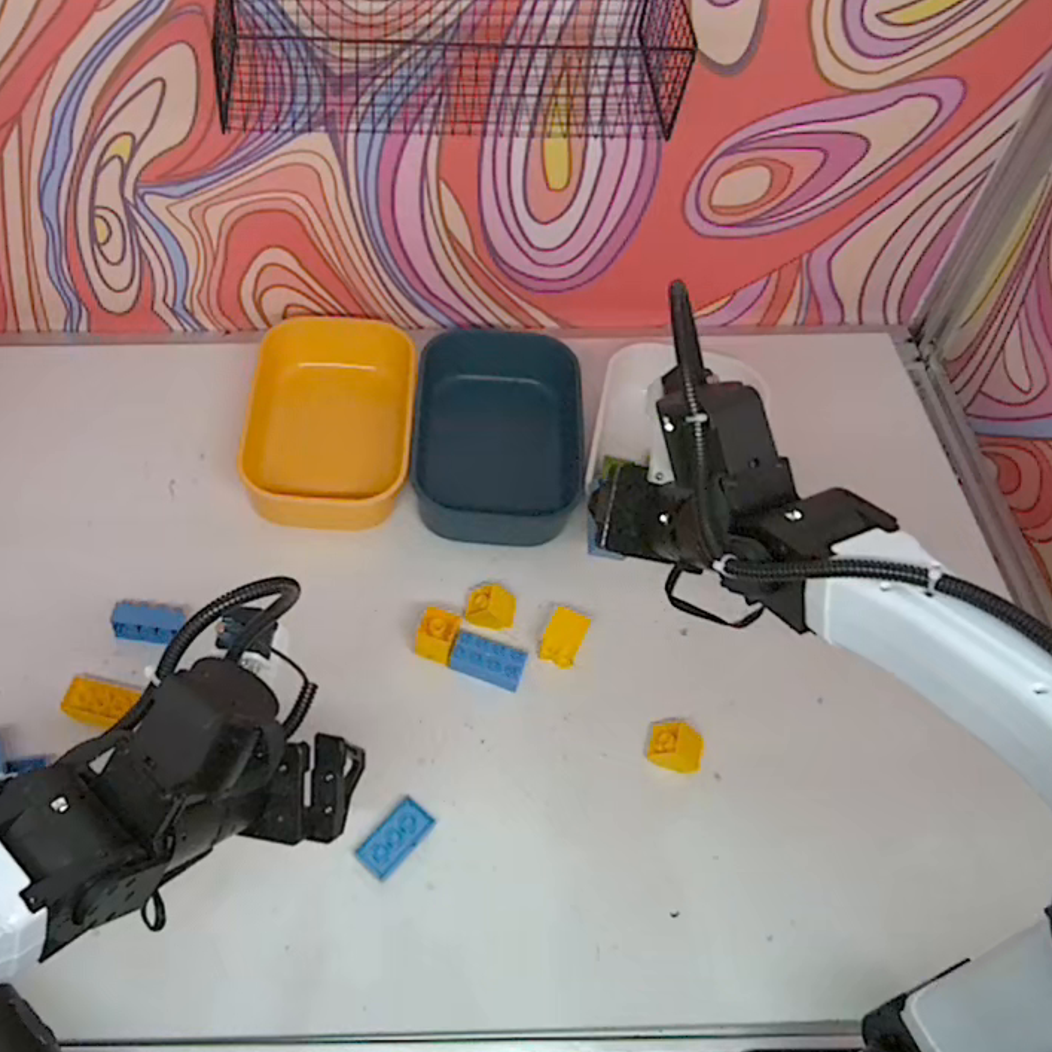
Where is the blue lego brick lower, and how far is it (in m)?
(406, 828), 0.878 m
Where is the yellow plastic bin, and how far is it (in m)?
(331, 406), 1.162 m
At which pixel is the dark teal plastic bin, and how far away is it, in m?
(500, 417), 1.149 m
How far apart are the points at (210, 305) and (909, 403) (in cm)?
79.0
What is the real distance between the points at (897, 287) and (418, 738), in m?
0.784
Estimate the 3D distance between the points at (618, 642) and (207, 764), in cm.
50.8
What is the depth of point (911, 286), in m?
1.255
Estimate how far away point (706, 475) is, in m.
0.678
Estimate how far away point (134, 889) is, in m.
0.575
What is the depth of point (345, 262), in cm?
121.9
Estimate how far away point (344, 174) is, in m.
1.141
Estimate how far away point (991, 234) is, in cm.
116.7
